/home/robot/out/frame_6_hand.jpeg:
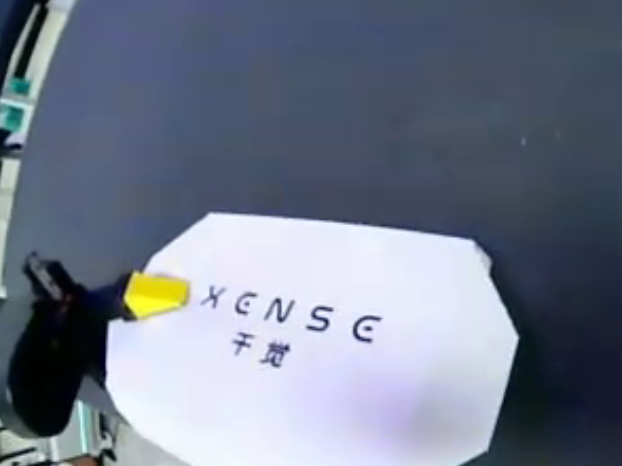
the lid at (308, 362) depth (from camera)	22 centimeters
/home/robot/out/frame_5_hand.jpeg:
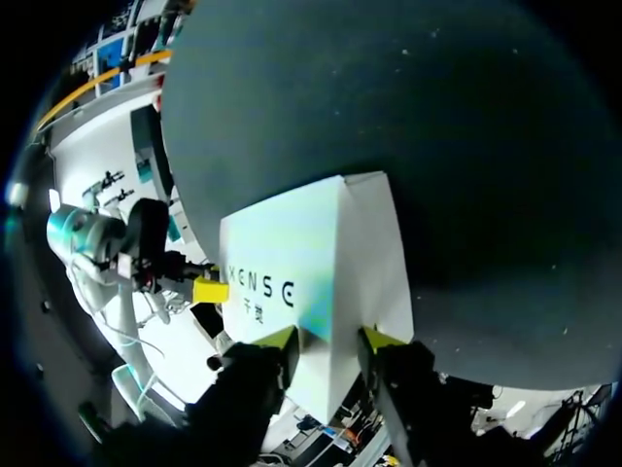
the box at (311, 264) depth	10 centimeters
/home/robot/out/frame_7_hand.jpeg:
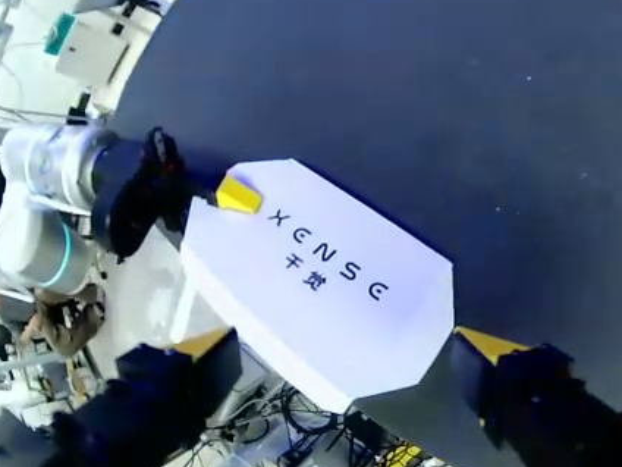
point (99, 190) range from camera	26 centimeters
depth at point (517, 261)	25 centimeters
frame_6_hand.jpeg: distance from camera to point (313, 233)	28 centimeters
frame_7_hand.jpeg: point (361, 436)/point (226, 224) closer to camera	Point (226, 224)
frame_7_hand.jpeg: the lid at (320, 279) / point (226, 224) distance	10 centimeters
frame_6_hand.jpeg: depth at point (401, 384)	20 centimeters
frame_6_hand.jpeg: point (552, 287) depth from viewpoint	23 centimeters
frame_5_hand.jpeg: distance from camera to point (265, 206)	14 centimeters
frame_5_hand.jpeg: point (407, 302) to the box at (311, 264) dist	8 centimeters
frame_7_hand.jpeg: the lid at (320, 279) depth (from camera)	25 centimeters
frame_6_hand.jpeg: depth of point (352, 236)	27 centimeters
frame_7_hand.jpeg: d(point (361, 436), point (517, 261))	105 centimeters
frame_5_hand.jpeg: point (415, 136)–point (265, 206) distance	11 centimeters
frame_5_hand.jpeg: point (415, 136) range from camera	9 centimeters
